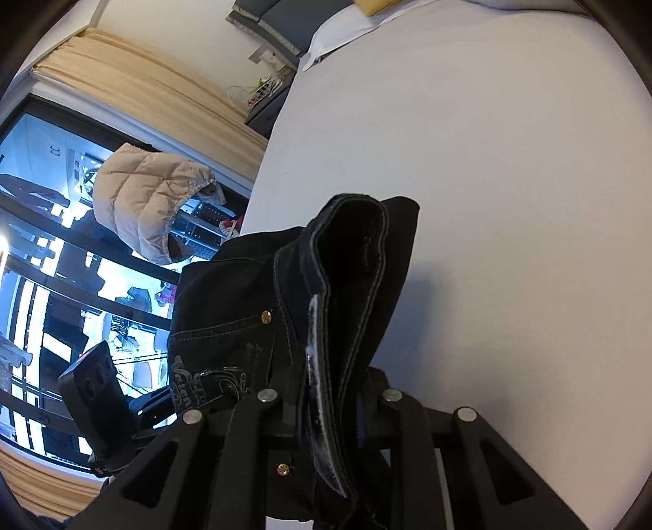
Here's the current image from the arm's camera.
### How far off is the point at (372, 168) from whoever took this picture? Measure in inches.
12.3 in.

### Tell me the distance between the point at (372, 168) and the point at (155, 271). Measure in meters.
Roughly 1.281 m.

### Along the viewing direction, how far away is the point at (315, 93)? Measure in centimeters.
The depth is 60.7 cm.

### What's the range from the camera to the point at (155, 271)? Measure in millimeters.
Around 1122 mm.

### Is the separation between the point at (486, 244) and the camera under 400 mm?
yes

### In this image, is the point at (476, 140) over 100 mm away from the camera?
yes

